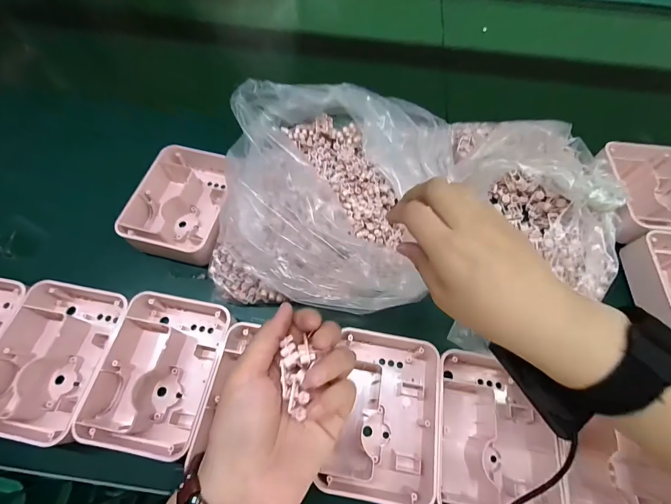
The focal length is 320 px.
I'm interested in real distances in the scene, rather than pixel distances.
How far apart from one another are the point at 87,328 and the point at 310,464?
0.915ft

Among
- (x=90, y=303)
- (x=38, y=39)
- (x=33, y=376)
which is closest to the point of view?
(x=33, y=376)

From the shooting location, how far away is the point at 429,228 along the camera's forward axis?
0.20 m

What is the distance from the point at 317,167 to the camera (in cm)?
37.9

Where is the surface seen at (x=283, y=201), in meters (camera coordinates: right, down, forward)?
(-0.055, -0.054, 0.341)

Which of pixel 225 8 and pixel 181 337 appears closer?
pixel 181 337

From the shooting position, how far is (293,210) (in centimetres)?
34.1

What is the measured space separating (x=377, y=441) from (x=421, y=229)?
0.21 metres

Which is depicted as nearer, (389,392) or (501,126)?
(389,392)

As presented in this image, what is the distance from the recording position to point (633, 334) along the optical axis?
170 mm

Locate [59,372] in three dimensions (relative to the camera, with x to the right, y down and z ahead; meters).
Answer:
(-0.266, 0.116, 0.309)

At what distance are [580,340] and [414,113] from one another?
0.25 metres

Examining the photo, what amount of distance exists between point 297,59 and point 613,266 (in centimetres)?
72.6

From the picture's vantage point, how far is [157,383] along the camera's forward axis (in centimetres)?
30.2

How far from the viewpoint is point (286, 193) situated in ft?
1.13

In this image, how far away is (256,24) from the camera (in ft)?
2.35

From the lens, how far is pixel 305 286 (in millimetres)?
291

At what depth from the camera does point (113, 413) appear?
29.5 cm

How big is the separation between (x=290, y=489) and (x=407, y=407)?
6.39 inches

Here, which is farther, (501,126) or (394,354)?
(501,126)

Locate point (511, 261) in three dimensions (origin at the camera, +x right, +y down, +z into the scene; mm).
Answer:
(105, 6, 191)

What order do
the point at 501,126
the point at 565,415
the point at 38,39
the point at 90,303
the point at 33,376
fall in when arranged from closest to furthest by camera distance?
the point at 565,415 → the point at 33,376 → the point at 90,303 → the point at 501,126 → the point at 38,39

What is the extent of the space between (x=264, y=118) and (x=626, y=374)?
384 millimetres
